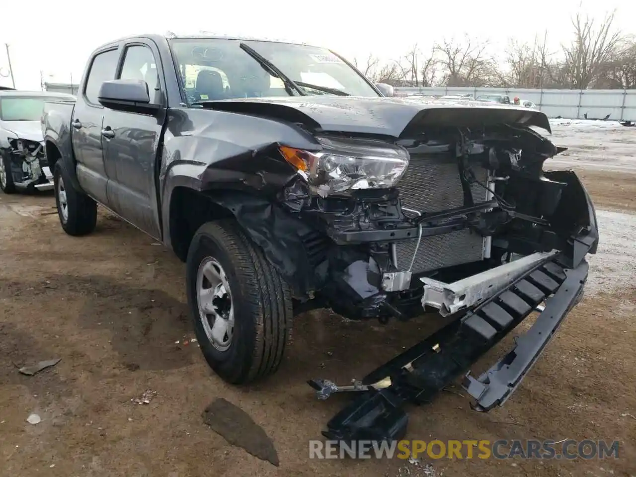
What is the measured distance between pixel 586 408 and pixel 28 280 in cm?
434

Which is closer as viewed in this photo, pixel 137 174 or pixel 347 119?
pixel 347 119

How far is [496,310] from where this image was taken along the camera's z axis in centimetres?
246

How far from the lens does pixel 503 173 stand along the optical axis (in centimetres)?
306

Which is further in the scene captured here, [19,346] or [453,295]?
[19,346]

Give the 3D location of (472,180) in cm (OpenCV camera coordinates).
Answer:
(85, -32, 286)

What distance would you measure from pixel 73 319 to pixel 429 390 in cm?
268

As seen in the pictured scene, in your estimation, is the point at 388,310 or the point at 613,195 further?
the point at 613,195

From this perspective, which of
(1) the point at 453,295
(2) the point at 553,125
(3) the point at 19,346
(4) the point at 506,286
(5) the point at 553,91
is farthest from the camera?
(5) the point at 553,91

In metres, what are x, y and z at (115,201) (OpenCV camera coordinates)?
(-1.63, -0.29, 4.21)

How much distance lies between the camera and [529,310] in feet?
8.33

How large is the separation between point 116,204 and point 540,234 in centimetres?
316

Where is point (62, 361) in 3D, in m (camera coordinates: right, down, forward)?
(-1.55, 0.75, 3.16)

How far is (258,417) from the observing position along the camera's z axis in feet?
8.75

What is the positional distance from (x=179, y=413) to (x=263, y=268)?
88 centimetres

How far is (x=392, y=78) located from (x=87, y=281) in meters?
47.0

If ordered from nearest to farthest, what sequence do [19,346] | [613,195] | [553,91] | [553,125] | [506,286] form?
[506,286] → [19,346] → [613,195] → [553,125] → [553,91]

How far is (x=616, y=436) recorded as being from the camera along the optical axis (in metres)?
2.57

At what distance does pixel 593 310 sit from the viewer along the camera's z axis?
4.01 m

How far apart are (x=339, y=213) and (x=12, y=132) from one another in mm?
7862

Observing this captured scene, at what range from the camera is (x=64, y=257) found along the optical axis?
5199 mm

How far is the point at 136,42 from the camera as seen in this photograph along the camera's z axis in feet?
13.1

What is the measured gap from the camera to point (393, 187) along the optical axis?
236 centimetres
